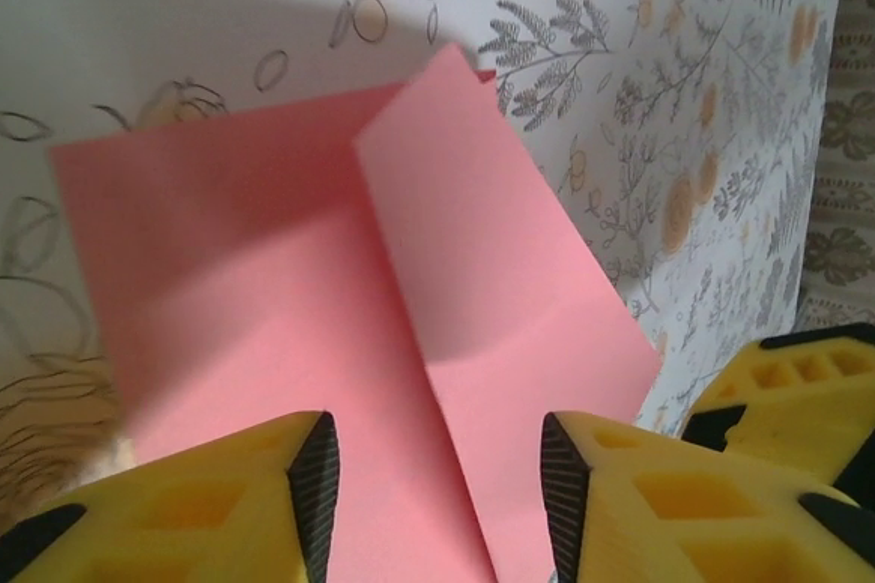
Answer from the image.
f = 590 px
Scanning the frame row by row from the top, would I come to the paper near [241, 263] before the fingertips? Yes.
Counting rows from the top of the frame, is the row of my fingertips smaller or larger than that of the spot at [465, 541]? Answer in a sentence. The row number is smaller for the fingertips.
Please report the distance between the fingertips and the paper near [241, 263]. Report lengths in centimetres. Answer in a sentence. Measured at the fingertips, my distance to the paper near [241, 263] is 4.6 cm.
